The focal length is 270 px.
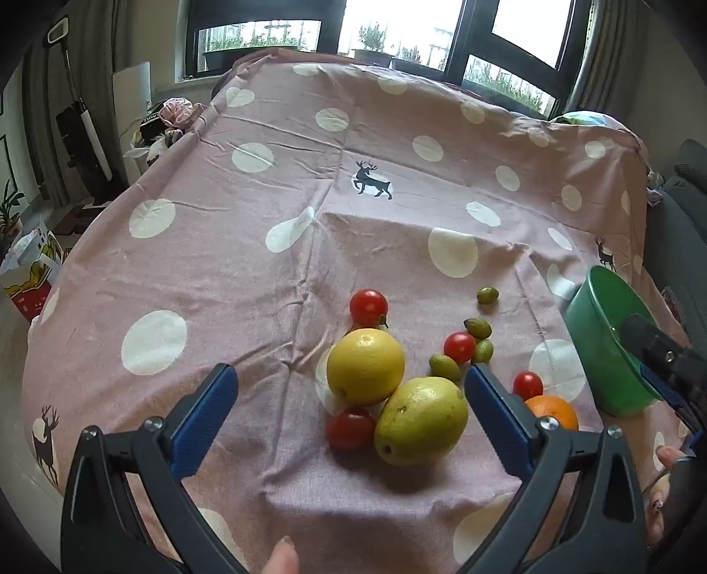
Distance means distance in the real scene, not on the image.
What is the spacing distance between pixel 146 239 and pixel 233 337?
0.623ft

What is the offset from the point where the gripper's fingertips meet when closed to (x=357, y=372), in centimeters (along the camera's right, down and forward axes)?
(0.2, 1.5, 2.7)

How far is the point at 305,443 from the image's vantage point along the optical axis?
0.474 feet

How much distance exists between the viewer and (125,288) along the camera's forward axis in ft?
0.674

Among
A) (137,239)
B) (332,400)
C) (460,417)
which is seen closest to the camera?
(460,417)

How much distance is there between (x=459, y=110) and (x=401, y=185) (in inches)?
11.90

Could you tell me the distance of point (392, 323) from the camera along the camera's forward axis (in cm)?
24.2

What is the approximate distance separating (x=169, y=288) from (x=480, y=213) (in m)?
0.465

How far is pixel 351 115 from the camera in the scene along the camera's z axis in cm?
46.6

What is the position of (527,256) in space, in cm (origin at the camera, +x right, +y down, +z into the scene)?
(22.8, -4.3, 30.2)

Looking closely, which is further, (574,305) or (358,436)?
(574,305)

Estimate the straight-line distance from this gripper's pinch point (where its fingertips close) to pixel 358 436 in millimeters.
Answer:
58

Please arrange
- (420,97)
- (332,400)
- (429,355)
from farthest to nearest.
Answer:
1. (420,97)
2. (429,355)
3. (332,400)

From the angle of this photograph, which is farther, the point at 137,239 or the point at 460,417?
the point at 137,239

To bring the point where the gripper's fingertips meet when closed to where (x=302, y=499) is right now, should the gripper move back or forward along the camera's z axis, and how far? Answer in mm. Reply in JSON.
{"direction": "back", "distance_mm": 19}

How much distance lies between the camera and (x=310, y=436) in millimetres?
151

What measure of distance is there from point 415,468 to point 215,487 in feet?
0.428

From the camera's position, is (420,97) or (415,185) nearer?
(415,185)

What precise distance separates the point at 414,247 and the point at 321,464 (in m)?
0.233

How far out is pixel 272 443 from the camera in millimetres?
132

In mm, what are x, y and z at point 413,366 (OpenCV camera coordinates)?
(49, 64, 215)

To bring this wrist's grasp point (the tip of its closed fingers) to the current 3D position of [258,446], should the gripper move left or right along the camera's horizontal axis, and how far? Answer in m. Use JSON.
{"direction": "left", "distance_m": 0.055}

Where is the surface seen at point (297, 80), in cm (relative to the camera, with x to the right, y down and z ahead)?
(-12.4, -45.2, 45.0)

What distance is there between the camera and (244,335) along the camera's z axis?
0.189 meters

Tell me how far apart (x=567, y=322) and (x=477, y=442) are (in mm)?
182

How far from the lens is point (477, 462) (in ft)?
0.519

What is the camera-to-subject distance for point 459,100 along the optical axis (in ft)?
1.621
